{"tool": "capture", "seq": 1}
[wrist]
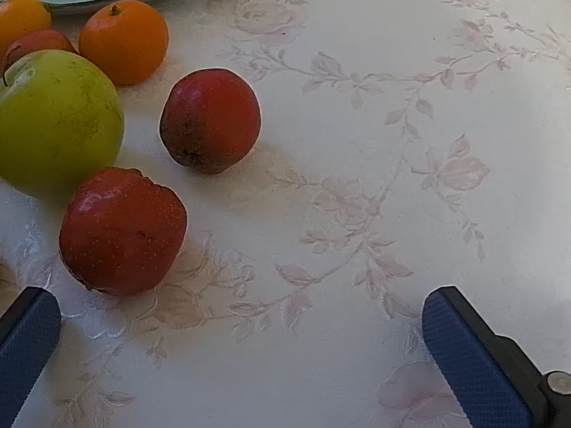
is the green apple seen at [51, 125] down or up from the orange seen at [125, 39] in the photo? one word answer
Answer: down
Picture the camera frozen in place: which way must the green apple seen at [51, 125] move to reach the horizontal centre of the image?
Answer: right
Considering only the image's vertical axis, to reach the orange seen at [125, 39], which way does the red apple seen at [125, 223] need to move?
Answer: up
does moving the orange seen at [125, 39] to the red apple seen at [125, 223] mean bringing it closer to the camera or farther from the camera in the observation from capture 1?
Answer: closer
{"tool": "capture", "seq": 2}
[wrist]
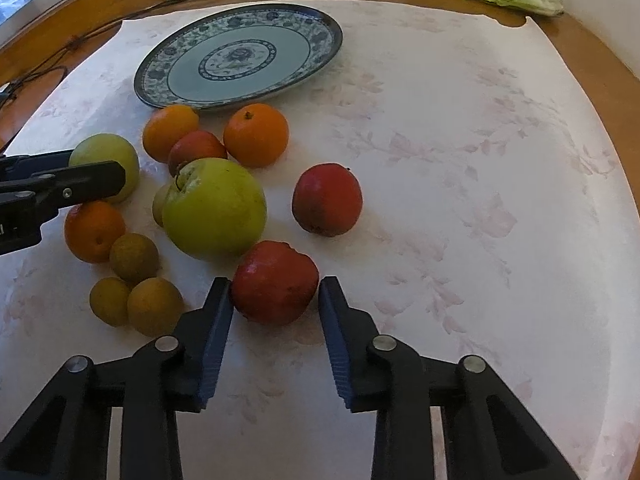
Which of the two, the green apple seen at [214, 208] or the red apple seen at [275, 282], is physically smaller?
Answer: the red apple
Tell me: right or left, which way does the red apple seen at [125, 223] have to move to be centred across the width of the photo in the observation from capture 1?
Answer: right
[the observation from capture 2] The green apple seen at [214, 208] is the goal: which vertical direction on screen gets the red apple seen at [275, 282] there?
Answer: up
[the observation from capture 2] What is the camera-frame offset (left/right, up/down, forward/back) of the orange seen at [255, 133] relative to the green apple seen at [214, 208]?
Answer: 1.3 cm right, 3.8 cm up and 4.0 cm forward
